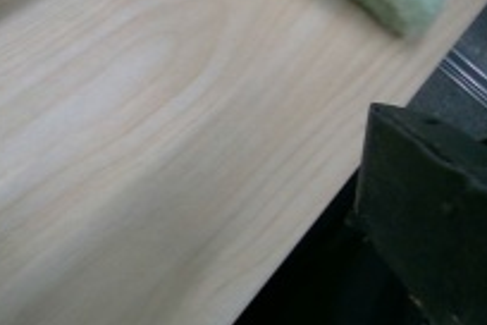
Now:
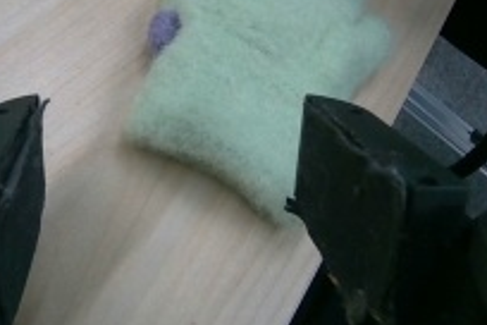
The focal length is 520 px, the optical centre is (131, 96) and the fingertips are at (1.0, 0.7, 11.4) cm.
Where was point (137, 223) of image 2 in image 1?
[284, 12]
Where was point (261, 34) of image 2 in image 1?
out of view
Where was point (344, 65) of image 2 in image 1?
out of view
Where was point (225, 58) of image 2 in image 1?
out of view
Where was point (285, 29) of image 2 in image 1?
out of view
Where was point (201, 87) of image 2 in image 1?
out of view
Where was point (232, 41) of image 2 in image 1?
out of view
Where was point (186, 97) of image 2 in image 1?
out of view
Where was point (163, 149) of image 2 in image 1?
out of view
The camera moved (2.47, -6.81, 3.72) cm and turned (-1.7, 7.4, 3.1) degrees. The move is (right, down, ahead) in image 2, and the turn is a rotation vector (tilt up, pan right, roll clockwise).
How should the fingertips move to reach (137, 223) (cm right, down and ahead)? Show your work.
In image 1: (284, 12)
Lens distortion: small
With the camera's turn undone = (284, 12) rotated by (1.7, -7.4, -3.1) degrees = (209, -8)
Parallax in y = -8 - 223 = -231 px
Pixels from centre = -8 - 96 = -104 px
Depth = (focal length · move down - pixels from centre · move ahead) / parallax = (520 · (-6.81) - (-104) · 3.72) / (-231) = (-3541.2 - (-386.88)) / (-231) = -3154.32 / (-231) = 13.7 cm
Right of the camera = (x - centre x) · depth / focal length = (137 - 131) · 13.7 / 520 = 0.2 cm
Down from the camera = (y - centre y) · depth / focal length = (223 - 96) · 13.7 / 520 = 3.3 cm
Offset = (right, down, depth) - fingertips = (0.2, 3.3, 13.7) - (1.0, 0.7, 11.4) = (-0.8, 2.6, 2.3) cm
Between the fingers? no
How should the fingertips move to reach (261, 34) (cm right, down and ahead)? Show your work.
In image 1: out of view, so can't triangulate
Estimated depth ≈ 15.2 cm
Right of the camera = (x - centre x) · depth / focal length = (261 - 131) · 15.2 / 520 = 3.8 cm
Down from the camera = (y - centre y) · depth / focal length = (34 - 96) · 15.2 / 520 = -1.8 cm
Offset = (right, down, depth) - fingertips = (3.8, -1.8, 15.2) - (1.0, 0.7, 11.4) = (2.8, -2.5, 3.8) cm
Between the fingers? no
